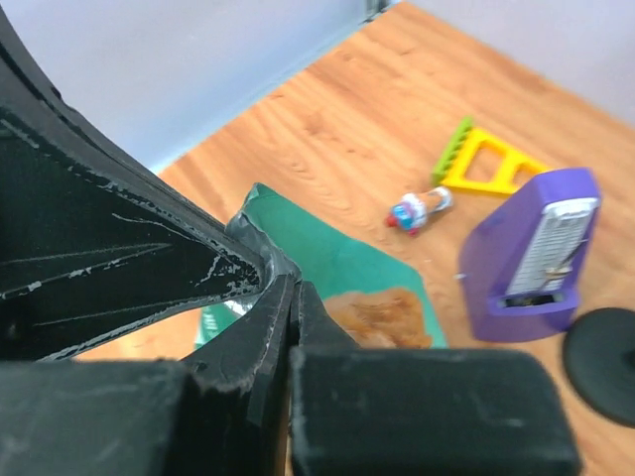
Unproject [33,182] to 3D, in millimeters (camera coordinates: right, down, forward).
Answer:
(-67, -13, 99)

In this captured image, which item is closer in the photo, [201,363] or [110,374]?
[110,374]

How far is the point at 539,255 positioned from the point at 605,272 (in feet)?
0.585

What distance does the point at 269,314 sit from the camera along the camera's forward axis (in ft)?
0.347

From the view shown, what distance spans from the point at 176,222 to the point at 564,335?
0.435 m

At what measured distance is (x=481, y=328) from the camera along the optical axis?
0.420 metres

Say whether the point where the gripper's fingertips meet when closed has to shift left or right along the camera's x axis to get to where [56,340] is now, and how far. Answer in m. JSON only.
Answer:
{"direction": "left", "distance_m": 0.067}

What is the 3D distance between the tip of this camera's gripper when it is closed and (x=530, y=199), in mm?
228

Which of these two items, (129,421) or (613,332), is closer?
(129,421)

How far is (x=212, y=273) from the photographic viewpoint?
5.30 inches

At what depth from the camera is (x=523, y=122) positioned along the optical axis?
0.555m

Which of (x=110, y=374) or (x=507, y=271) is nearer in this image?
(x=110, y=374)

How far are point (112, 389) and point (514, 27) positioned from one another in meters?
0.679

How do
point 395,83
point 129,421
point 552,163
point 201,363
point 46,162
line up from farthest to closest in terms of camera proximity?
point 395,83 → point 552,163 → point 46,162 → point 201,363 → point 129,421

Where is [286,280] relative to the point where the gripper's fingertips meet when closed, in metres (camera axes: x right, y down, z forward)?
(-0.002, -0.004, -0.013)

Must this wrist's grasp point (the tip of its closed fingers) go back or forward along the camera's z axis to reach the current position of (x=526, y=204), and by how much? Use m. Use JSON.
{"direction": "forward", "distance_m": 0.161}

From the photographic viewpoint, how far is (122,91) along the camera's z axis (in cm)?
57.1

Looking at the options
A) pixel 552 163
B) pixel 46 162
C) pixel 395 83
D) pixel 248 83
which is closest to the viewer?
pixel 46 162

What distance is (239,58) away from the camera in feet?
2.127

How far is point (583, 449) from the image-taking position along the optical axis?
384mm

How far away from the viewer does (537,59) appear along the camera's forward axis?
1.889ft

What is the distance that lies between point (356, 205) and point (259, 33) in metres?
0.321

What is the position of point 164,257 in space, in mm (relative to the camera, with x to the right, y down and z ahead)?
(-45, 6, 125)

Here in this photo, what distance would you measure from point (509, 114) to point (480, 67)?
95 mm

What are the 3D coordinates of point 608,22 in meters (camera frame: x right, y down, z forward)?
(0.326, -0.242, 0.475)

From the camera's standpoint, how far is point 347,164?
0.572 meters

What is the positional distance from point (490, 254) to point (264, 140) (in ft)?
1.199
